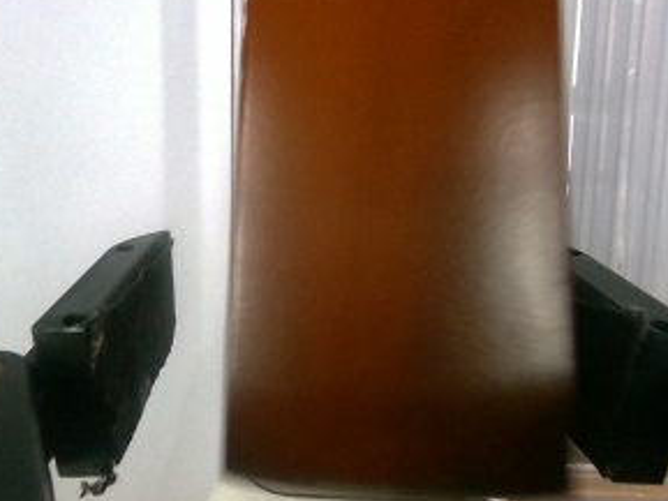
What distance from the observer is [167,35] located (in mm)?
158

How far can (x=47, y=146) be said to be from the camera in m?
0.162

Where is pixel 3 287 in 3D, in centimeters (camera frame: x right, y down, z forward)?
(-11.8, 1.3, 16.8)

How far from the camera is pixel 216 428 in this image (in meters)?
0.179

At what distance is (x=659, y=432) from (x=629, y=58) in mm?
131

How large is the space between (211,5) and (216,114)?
0.112 feet

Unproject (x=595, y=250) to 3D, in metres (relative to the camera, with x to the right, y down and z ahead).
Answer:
(0.085, 0.000, 0.173)

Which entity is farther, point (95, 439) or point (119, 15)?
point (119, 15)

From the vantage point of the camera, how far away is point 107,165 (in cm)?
16.4

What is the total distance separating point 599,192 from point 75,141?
6.86 inches

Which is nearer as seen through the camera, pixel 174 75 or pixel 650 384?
pixel 650 384

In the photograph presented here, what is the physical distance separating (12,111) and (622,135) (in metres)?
0.201

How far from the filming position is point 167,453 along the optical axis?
0.180 metres

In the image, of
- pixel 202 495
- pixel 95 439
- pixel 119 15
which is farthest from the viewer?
pixel 202 495

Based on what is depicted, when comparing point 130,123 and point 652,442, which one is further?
point 130,123

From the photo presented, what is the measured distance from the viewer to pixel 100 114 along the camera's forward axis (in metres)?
0.161

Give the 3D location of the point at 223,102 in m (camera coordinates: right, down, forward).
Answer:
(-0.037, -0.049, 0.162)

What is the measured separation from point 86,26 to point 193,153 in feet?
0.177

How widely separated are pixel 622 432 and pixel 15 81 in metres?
0.189

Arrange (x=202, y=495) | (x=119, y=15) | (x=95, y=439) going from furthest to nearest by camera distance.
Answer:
1. (x=202, y=495)
2. (x=119, y=15)
3. (x=95, y=439)

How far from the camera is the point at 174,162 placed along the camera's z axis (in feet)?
0.539

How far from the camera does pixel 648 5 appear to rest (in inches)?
6.37

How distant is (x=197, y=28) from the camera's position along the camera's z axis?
0.158 metres
